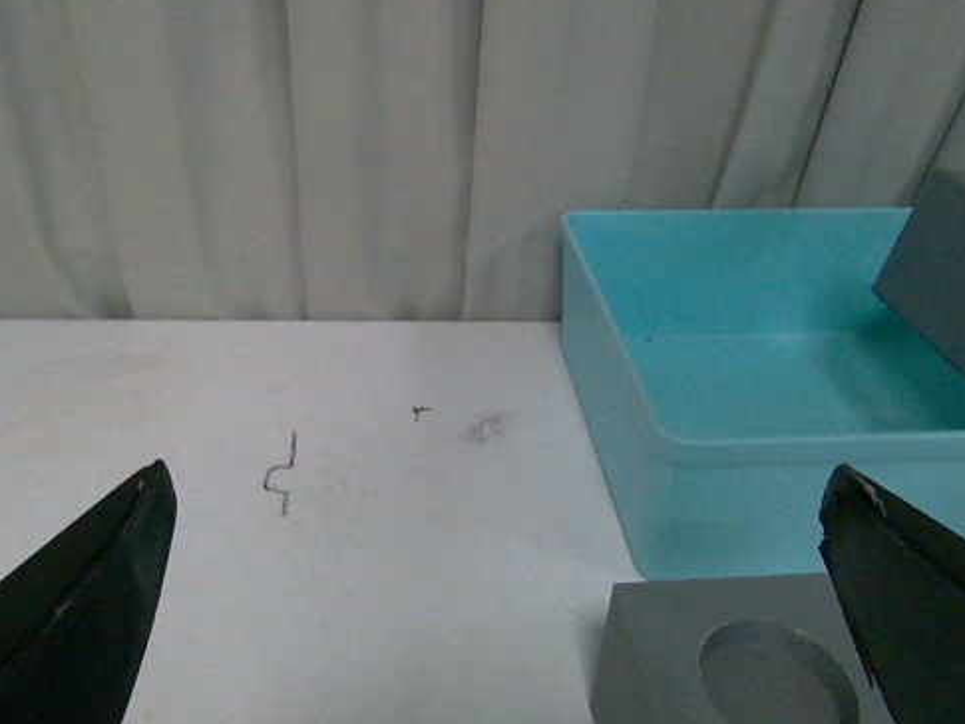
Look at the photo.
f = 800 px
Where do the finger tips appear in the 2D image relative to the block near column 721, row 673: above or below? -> above
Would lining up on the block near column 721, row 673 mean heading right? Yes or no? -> yes
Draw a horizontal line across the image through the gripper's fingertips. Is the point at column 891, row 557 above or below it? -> below
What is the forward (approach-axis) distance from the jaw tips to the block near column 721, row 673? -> 96 mm
